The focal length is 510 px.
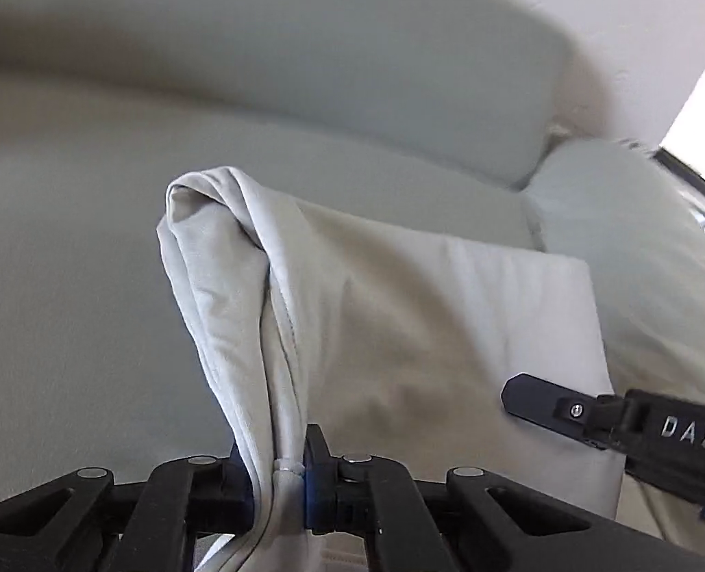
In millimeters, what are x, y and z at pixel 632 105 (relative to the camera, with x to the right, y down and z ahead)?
(522, -333, 789)

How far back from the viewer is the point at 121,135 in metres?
0.418

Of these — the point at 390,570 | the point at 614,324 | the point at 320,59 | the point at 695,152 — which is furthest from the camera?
the point at 695,152

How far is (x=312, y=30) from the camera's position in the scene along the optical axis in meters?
0.550

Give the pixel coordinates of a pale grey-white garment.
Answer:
(388,328)

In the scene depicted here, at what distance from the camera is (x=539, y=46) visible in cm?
61.1

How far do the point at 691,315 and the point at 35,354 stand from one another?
57.9cm

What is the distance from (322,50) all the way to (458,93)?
7.13 inches

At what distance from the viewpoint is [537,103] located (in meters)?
0.639

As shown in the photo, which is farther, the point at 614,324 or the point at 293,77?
the point at 293,77

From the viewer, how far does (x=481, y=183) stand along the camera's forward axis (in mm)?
628

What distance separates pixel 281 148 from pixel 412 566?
1.562ft

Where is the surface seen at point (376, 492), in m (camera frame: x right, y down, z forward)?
(0.005, 0.037, 0.087)

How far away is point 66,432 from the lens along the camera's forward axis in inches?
7.83

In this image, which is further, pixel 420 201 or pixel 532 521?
pixel 420 201

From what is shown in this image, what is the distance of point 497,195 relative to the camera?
61.7 centimetres

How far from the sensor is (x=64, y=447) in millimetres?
193
